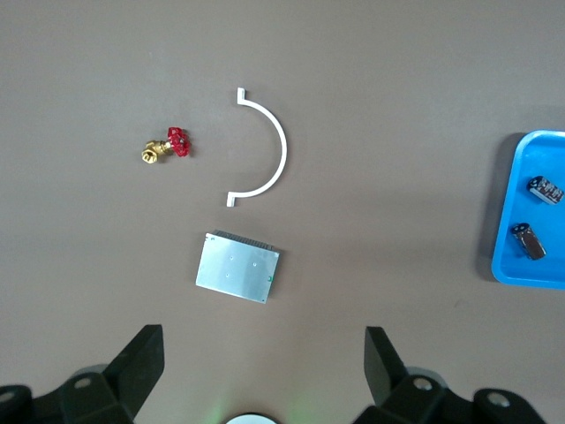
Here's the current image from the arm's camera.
**Question:** Quick one: depth of the grey metal box near (237,267)?
A. 124 cm B. 259 cm C. 29 cm D. 60 cm
**Answer:** D.

**Question:** How far away from the viewer does the spot at pixel (225,355) sit?
A. 42 cm B. 67 cm
**Answer:** B.

**Question:** distance camera the spot at pixel (406,293)
A. 91 cm B. 63 cm C. 132 cm D. 44 cm
**Answer:** B.

**Question:** What's the range from the camera to the spot at pixel (252,411)?
A. 69 cm B. 124 cm
**Answer:** A.

**Question:** Tell me the distance between the camera and the spot at pixel (552,235).
A. 90 cm B. 26 cm C. 60 cm D. 40 cm
**Answer:** C.

**Question:** How far back from the spot at pixel (513,412) is the spot at pixel (352,260) along the optical axis?
A. 257 cm B. 117 cm C. 53 cm D. 565 cm
**Answer:** C.

